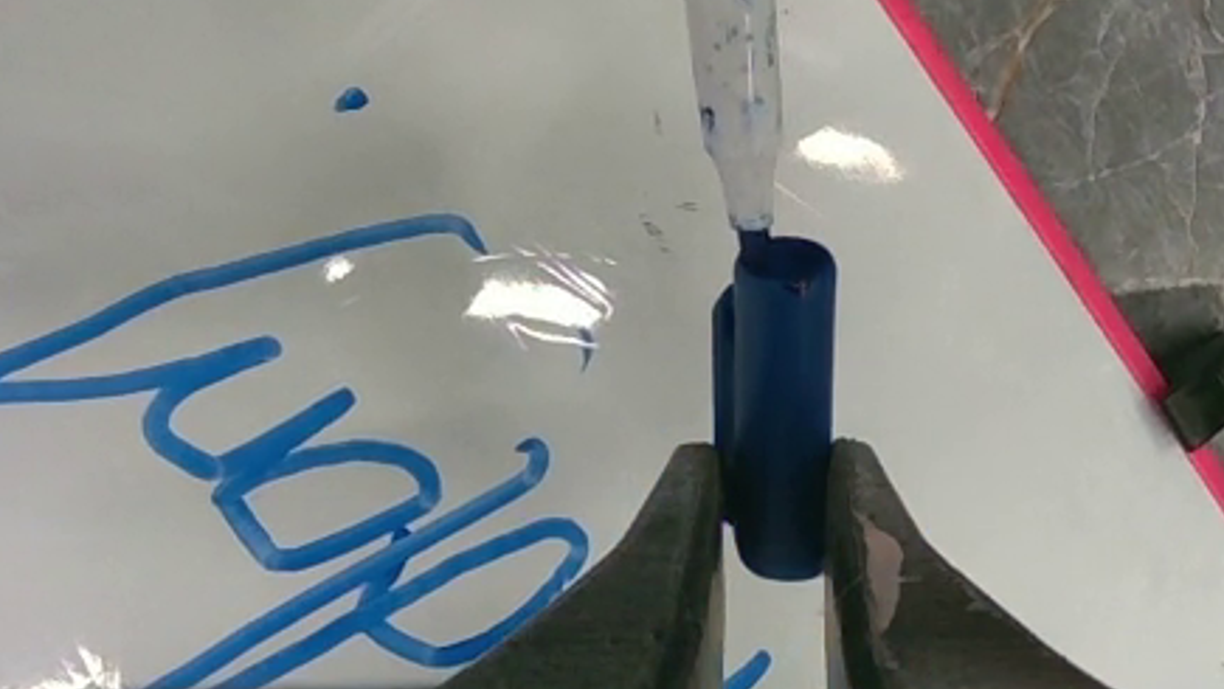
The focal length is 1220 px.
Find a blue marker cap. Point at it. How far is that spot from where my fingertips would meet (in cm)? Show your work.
Where the fingertips would meet: at (775, 471), depth ≈ 14.9 cm
Blue marker cap: at (775, 386), depth ≈ 13.0 cm
Ahead = object depth - fingertip depth = 13.0 - 14.9 = -1.9 cm
Right of the fingertips ≈ 0.0 cm
Down from the fingertips ≈ -1.1 cm
Total distance = √(ahead² + right² + down²) = √((-1.9)² + 0.0² + (-1.1)²) = 2.2 cm
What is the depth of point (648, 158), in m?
0.212
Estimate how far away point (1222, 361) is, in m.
0.253
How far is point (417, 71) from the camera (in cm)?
19.6
